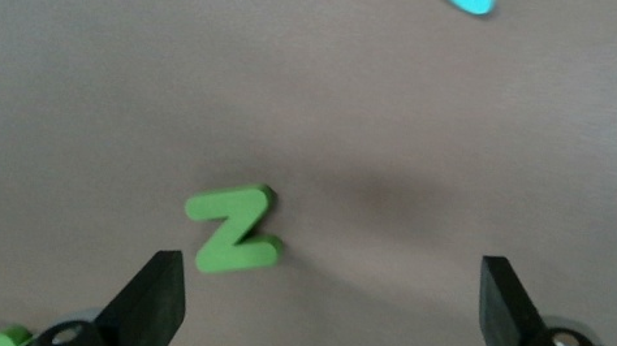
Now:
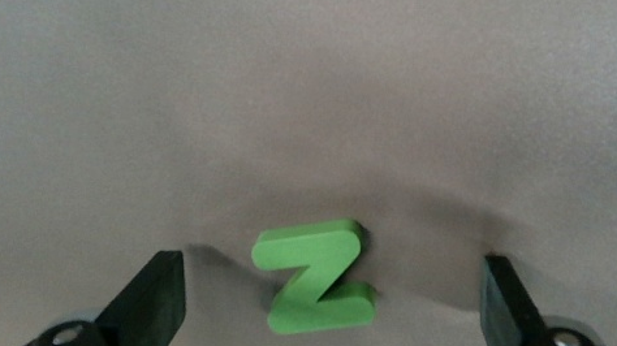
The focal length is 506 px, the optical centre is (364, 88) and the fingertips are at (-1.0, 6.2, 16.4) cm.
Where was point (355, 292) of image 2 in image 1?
[264, 240]
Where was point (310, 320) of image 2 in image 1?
[228, 261]
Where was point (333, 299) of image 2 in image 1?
[247, 244]
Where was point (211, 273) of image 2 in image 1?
[155, 224]
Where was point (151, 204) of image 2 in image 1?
[113, 169]
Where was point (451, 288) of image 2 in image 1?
[338, 240]
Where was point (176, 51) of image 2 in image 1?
[137, 52]
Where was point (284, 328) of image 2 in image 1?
[208, 267]
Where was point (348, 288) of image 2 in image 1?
[259, 237]
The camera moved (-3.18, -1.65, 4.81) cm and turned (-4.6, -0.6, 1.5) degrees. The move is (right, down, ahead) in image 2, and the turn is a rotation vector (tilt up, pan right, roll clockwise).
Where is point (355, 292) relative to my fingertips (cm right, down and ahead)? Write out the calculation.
In image 1: (264, 240)
Lens distortion: small
Without the rotation = (264, 240) rotated by (4.6, 0.6, -1.5) degrees = (275, 199)
Shift in y = 199 − 292 = -93 px
Pixels from centre = 199 − 88 = 111 px
Depth = (focal length × move down − pixels from centre × move ahead) / shift = (506 × (-1.65) − 111 × 4.81) / (-93) = (-834.9 − 533.91) / (-93) = -1368.81 / (-93) = 14.7 cm
Right of the camera = (x − centre x) × depth / focal length = (355 − 364) × 14.7 / 506 = -0.3 cm
Down from the camera = (y − centre y) × depth / focal length = (292 − 88) × 14.7 / 506 = 5.9 cm
From the fingertips = (right, down, depth) − fingertips = (-0.3, 5.9, 14.7) − (-1.0, 6.2, 16.4) = (0.7, -0.3, -1.7) cm
Between the fingers? yes
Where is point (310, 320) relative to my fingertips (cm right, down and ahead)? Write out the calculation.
In image 1: (228, 261)
Lens distortion: small
Without the rotation = (228, 261) rotated by (4.6, 0.6, -1.5) degrees = (241, 220)
Shift in y = 220 − 320 = -100 px
Pixels from centre = 220 − 88 = 132 px
Depth = (focal length × move down − pixels from centre × move ahead) / shift = (506 × (-1.65) − 132 × 4.81) / (-100) = (-834.9 − 634.92) / (-100) = -1469.82 / (-100) = 14.7 cm
Right of the camera = (x − centre x) × depth / focal length = (310 − 364) × 14.7 / 506 = -1.6 cm
Down from the camera = (y − centre y) × depth / focal length = (320 − 88) × 14.7 / 506 = 6.7 cm
From the fingertips = (right, down, depth) − fingertips = (-1.6, 6.7, 14.7) − (-1.0, 6.2, 16.4) = (-0.6, 0.5, -1.7) cm
Between the fingers? yes
